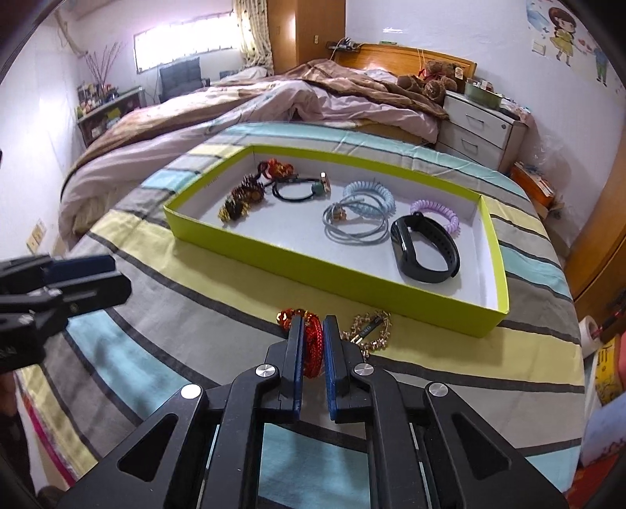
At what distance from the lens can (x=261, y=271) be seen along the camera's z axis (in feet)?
0.58

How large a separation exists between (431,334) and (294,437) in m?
0.11

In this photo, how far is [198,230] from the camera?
17.3 centimetres

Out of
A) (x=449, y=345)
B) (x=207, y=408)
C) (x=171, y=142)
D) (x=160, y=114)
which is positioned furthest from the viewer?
(x=160, y=114)

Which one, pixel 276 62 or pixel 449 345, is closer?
pixel 449 345

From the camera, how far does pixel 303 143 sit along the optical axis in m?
0.34

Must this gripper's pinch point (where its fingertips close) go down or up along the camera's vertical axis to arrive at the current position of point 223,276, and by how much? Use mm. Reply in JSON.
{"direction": "up", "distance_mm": 26}

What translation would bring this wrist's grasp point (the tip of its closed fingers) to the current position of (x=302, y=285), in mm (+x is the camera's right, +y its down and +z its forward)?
(-7, -21, 39)

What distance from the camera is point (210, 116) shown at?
713 mm

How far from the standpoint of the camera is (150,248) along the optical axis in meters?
0.19

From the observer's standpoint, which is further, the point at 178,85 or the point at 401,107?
the point at 178,85

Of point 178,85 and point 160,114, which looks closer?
point 160,114

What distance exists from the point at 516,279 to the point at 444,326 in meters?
0.11

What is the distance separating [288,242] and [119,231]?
7.84 inches

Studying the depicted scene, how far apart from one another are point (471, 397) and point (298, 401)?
0.12 m

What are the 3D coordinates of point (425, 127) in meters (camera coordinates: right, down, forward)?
(0.552, -0.653, 0.929)

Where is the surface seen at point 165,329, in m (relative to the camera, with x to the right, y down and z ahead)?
(-0.102, 0.047, 0.143)

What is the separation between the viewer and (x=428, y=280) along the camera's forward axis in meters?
0.16

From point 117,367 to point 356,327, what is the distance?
0.561ft

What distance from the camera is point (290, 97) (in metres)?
0.66

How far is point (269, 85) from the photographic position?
1282 mm

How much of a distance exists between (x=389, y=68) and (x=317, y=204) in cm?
200.0

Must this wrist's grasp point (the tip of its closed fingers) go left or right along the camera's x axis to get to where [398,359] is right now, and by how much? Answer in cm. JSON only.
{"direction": "right", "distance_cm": 5.2}

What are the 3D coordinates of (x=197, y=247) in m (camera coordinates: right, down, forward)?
(-0.099, -0.013, 0.194)

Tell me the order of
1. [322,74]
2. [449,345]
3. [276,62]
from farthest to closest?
[276,62] > [322,74] > [449,345]

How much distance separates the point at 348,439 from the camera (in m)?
0.10

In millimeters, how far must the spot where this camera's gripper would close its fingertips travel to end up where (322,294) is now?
38
